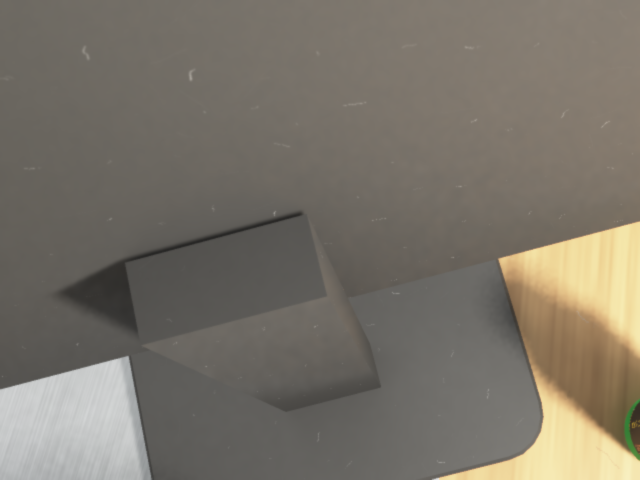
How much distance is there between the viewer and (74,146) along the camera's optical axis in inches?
7.75

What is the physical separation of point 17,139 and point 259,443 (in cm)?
36.6

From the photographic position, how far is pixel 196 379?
541 mm

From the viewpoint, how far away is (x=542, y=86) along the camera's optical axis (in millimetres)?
227

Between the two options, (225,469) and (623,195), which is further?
(225,469)

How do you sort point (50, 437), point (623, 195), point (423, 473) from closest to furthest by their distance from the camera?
point (623, 195) < point (423, 473) < point (50, 437)

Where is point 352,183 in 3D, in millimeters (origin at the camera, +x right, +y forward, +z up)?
(9, 263, 16)

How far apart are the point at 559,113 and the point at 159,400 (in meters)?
0.35

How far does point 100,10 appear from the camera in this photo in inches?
5.94

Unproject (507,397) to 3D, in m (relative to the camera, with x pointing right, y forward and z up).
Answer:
(0.102, 0.518, -0.086)

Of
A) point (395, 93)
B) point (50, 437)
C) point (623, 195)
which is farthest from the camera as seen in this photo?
point (50, 437)

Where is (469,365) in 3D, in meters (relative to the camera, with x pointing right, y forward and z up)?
(0.083, 0.525, -0.069)

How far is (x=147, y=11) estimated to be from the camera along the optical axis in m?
0.15

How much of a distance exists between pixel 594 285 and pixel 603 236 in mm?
29

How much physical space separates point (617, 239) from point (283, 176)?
0.35m

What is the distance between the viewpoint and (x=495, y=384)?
1.707ft

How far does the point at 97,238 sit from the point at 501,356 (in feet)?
1.05

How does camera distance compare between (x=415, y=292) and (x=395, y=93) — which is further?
(x=415, y=292)

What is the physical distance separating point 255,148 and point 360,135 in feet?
0.09

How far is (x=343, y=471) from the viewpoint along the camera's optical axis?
51.9cm

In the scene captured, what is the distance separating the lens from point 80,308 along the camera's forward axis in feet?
1.05

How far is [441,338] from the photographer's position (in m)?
0.53
